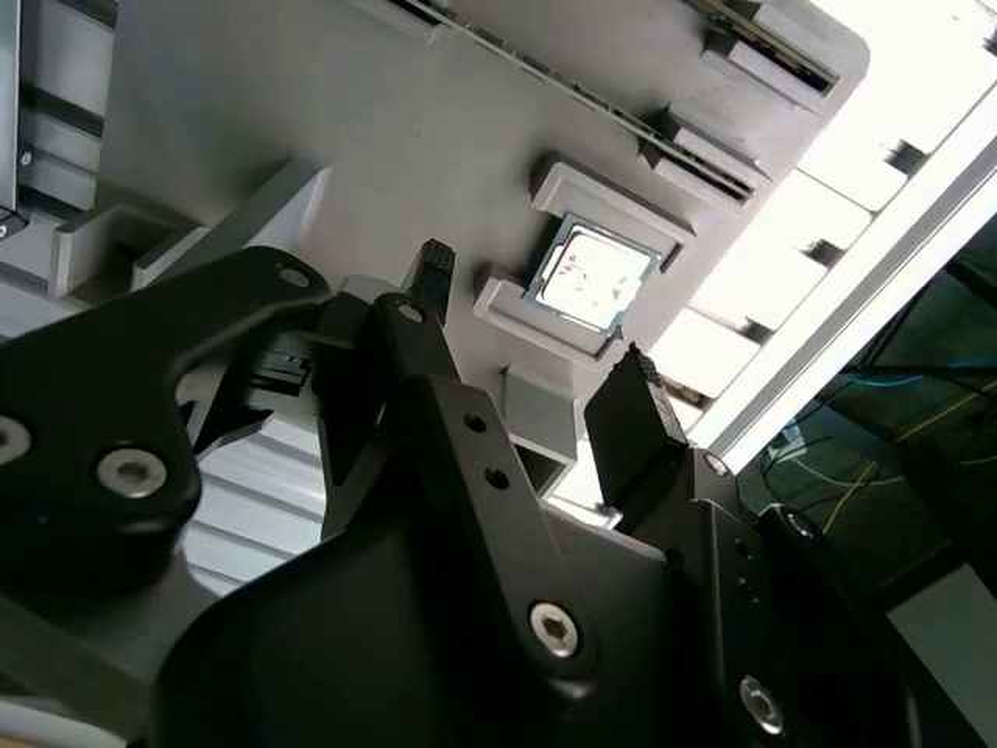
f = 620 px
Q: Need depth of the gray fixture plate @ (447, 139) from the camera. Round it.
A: 21 centimeters
